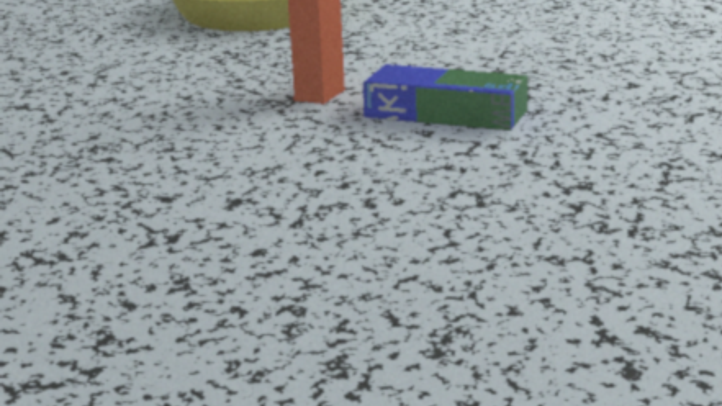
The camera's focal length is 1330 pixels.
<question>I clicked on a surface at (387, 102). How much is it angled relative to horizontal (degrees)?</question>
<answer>90 degrees</answer>
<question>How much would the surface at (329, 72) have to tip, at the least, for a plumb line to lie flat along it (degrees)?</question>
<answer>0 degrees</answer>
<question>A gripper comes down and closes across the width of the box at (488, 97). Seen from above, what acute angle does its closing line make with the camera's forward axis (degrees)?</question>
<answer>22 degrees</answer>
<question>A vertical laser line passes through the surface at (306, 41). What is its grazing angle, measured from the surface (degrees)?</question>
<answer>0 degrees</answer>
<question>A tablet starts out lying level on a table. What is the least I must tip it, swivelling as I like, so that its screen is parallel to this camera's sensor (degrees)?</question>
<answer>67 degrees</answer>
